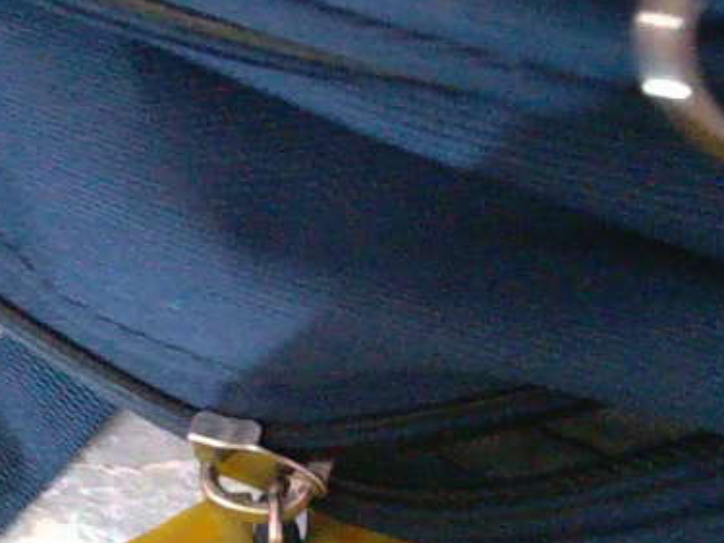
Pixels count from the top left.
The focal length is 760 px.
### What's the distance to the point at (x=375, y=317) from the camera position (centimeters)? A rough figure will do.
9 centimeters

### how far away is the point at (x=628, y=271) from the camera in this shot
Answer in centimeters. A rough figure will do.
8 centimeters

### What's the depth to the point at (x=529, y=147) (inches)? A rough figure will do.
3 inches

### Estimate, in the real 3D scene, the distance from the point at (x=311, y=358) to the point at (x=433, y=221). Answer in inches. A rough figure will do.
1 inch

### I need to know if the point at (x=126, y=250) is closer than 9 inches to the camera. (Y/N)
Y

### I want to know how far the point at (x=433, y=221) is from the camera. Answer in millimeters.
88 millimeters

